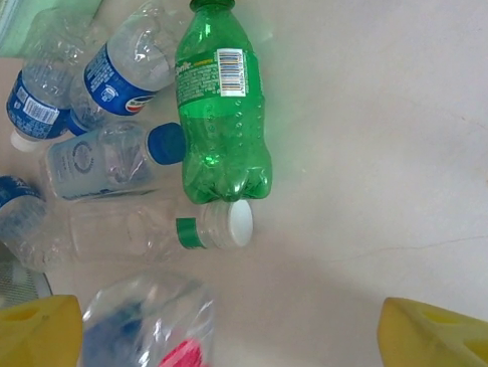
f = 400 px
the blue-labelled bottles from gripper fingertips ... 253 mm
